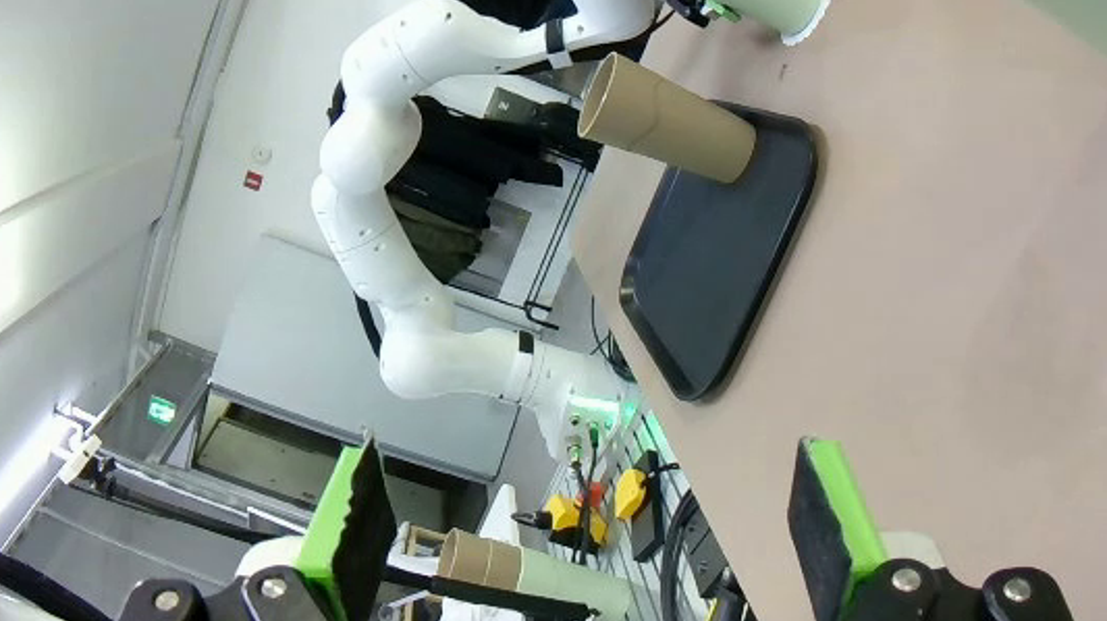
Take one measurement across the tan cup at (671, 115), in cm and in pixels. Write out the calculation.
Actual size ≈ 6.9 cm
Opposite edges: (657, 159), (680, 88)
Apparent size = sqrt((680 - 657)^2 + (159 - 88)^2) = 75 px
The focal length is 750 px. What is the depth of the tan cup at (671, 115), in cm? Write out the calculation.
Distance = focal length * actual size / apparent size = 750 * 6.9 / 75 = 69.0 cm
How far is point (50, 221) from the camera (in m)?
2.606
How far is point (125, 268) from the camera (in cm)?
379.8
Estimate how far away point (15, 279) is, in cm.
241.6
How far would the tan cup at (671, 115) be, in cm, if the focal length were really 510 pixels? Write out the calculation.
Distance = focal length * actual size / apparent size = 510 * 6.9 / 75 = 46.9 cm
